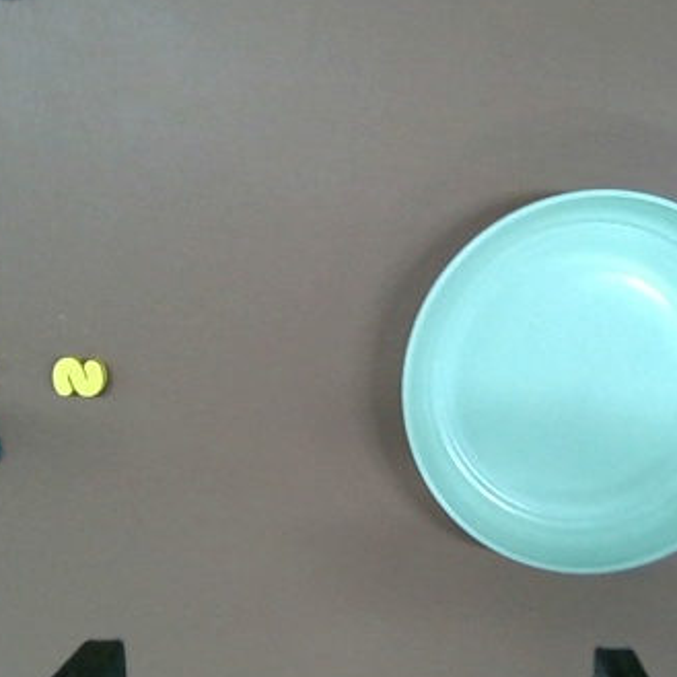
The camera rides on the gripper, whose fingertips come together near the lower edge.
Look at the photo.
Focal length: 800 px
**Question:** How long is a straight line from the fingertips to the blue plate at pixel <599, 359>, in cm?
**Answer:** About 28.7 centimetres

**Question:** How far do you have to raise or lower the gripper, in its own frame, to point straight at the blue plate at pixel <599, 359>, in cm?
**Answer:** Up 3.7 centimetres

